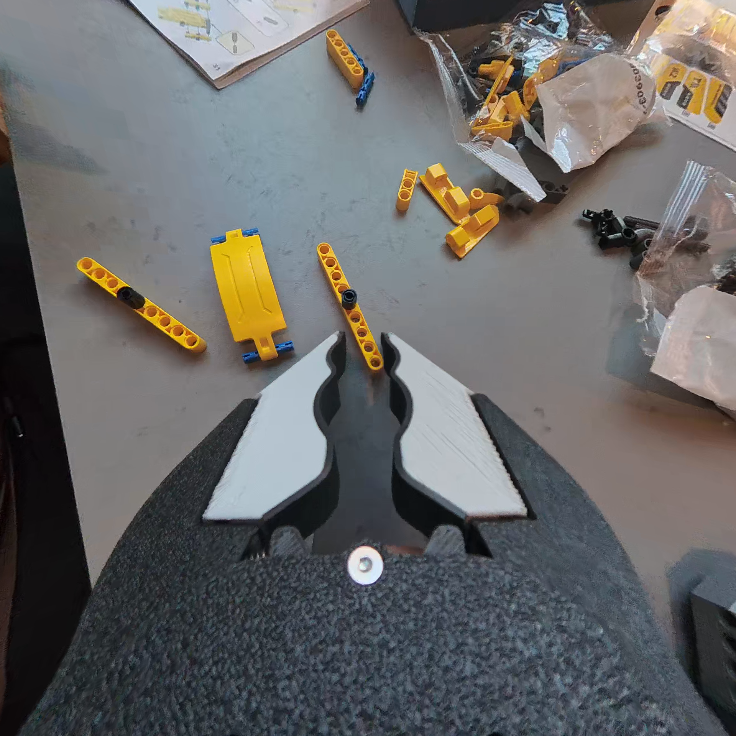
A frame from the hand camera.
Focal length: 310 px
<question>Depth to pixel 109,211, please. Answer in centimeters. A rough figure will do. Reply in plain English.</question>
<answer>Estimated at 16 cm.</answer>
<question>how far apart the yellow holed beam seen at 350,306 and the grey counter seen at 159,179
Answer in centimeters. A rough figure will do. Reply in plain English.</question>
<answer>I get 13 cm.</answer>
<question>What's the camera's distance to the grey counter seen at 159,179 (centimeters)? A rough figure will do. Reply in plain English.</question>
<answer>17 cm from the camera.</answer>
<question>How far away from the viewer does pixel 664,514 sit (centimeters)? A rough figure will do. Reply in plain English.</question>
<answer>Around 15 cm.</answer>
<question>what is the distance from camera to pixel 626,196 minus the distance to pixel 73,452
Answer in centimeters. A rough figure will do. Reply in plain English.</question>
<answer>Roughly 5 cm farther from the camera.</answer>
<question>Which is closest to the camera between pixel 400,551 and pixel 362,304? Reply in plain English.</question>
<answer>Looks like pixel 400,551.</answer>
